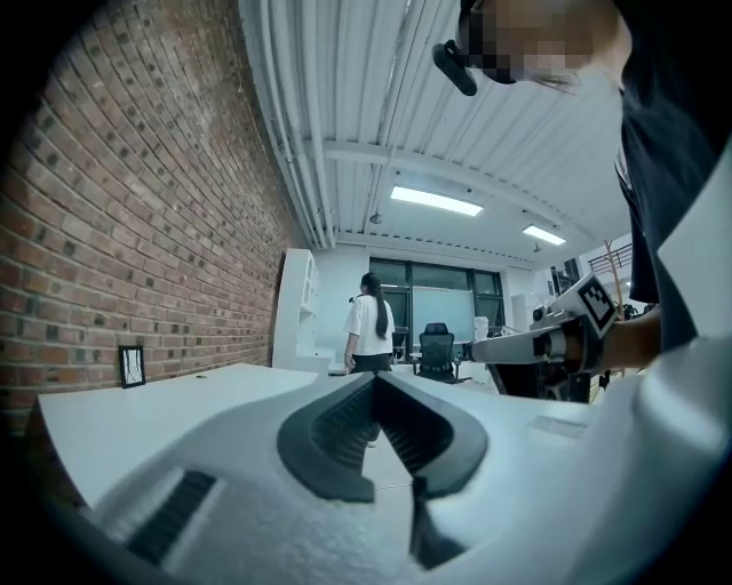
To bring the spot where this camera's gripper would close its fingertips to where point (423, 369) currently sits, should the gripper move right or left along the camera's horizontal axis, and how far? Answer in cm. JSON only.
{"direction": "right", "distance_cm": 74.4}

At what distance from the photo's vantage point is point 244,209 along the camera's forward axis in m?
1.025

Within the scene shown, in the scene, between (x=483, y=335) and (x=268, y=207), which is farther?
(x=483, y=335)

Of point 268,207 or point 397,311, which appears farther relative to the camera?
point 397,311

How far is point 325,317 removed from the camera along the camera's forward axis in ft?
9.327

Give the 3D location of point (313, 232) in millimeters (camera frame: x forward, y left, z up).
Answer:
(2673, 967, 947)

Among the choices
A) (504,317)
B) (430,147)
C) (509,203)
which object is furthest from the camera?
(504,317)

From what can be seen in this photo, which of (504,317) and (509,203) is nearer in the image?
(509,203)

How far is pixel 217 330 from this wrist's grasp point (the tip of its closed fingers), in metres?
1.252

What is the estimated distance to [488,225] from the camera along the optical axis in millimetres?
2761

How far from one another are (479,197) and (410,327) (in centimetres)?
264.7

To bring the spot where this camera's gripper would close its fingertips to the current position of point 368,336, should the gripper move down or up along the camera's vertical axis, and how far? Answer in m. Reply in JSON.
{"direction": "down", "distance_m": 0.299}

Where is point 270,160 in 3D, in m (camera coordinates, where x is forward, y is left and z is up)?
(1.218, 0.930, 1.179)

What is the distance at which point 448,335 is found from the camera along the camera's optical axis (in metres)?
2.404

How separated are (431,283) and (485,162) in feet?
8.395

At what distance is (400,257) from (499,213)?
2058mm

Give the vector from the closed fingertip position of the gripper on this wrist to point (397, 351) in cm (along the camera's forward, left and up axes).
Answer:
(336.7, -49.6, -122.1)

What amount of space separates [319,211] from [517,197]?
107.85 inches

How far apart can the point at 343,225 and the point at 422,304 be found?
7.439 feet

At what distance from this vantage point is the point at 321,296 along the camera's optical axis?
291.8 centimetres

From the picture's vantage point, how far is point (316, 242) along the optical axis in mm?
2993

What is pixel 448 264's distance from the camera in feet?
12.740

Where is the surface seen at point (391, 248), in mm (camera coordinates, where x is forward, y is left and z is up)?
(3355, -365, 828)

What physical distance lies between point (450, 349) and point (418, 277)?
71.06 inches

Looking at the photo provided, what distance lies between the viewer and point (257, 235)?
1289 mm

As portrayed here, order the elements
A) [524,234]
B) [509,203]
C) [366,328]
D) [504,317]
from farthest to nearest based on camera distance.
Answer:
1. [504,317]
2. [524,234]
3. [509,203]
4. [366,328]

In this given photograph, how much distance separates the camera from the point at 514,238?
3.024 m
